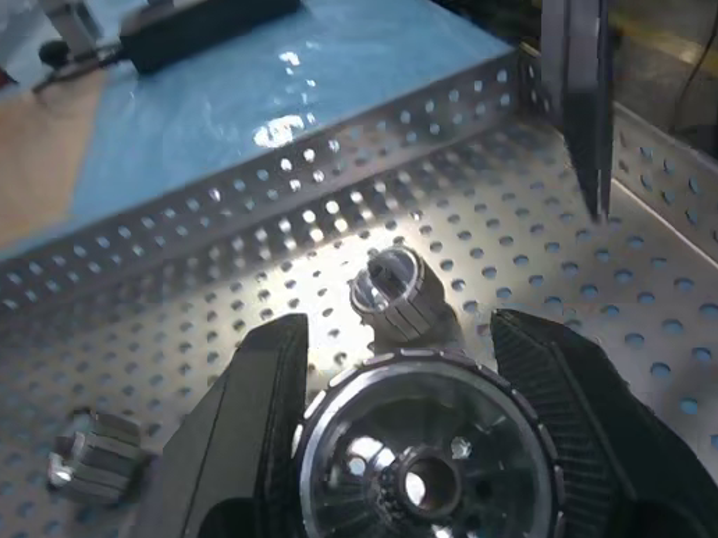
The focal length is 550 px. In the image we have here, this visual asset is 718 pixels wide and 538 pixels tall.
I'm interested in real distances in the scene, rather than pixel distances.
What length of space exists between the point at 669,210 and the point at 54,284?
13.52 inches

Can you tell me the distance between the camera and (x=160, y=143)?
46.7 cm

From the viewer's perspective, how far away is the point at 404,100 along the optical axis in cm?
31.2

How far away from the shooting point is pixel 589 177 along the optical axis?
144mm

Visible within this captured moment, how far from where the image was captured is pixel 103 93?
645mm

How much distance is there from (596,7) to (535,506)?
124 mm

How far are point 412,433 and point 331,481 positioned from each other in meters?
0.014

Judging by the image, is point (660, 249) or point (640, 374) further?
point (660, 249)

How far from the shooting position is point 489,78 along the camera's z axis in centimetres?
31.4

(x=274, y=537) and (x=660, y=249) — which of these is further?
(x=660, y=249)

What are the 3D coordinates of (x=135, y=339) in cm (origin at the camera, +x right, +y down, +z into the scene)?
(-11.9, 3.8, 28.5)

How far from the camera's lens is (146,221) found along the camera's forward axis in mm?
332

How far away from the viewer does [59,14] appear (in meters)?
0.747

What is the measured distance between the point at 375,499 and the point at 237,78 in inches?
20.13

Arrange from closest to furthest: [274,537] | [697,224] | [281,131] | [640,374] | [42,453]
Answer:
[274,537]
[640,374]
[697,224]
[42,453]
[281,131]

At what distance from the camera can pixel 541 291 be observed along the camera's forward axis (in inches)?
8.79

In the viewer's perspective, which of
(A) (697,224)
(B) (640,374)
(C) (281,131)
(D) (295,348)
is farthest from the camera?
(C) (281,131)

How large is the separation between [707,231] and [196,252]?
10.07 inches

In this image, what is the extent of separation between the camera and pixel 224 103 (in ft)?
1.599

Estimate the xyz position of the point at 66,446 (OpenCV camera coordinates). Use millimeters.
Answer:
(-117, 71, 210)

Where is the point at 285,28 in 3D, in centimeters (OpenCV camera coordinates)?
(-7.9, -26.1, 59.3)

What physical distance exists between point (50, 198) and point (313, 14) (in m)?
0.332

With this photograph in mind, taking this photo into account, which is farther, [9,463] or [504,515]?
[9,463]
